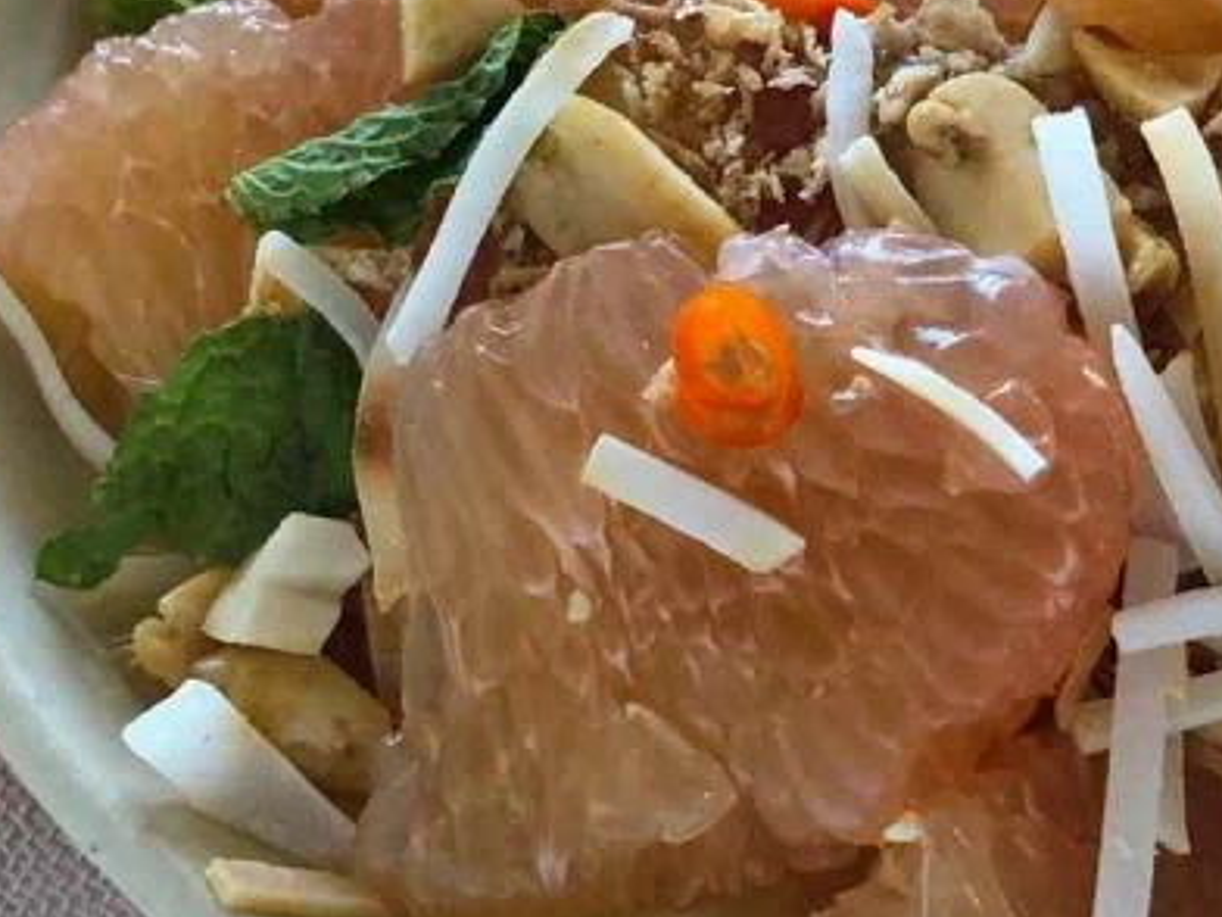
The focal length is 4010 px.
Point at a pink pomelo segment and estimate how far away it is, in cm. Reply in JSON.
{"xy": [702, 653], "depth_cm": 27.0}
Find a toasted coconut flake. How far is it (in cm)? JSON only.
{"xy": [1130, 821], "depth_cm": 26.8}
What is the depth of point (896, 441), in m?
0.265
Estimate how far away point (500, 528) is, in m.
0.274
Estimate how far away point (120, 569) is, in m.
0.299
